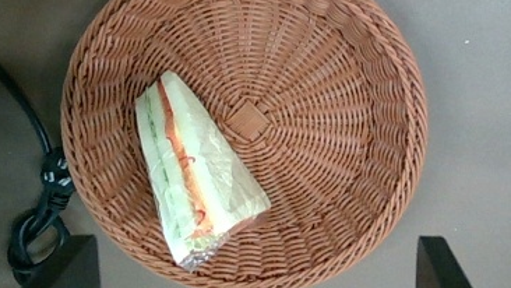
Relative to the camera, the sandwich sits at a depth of 15.8 inches.
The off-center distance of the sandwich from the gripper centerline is 2.6 inches left.
